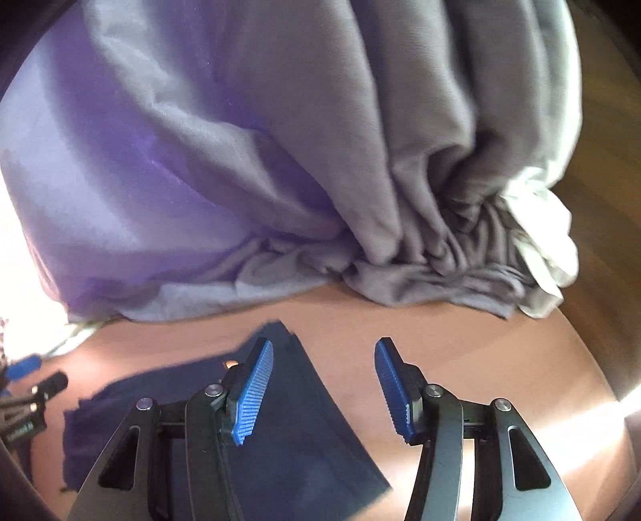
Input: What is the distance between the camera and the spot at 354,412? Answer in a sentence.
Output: It's roughly 7.5 in from the lens.
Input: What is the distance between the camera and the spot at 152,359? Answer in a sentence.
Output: It's roughly 9.3 in from the lens.
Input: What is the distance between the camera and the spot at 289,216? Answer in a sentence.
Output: It's roughly 9.7 in from the lens.
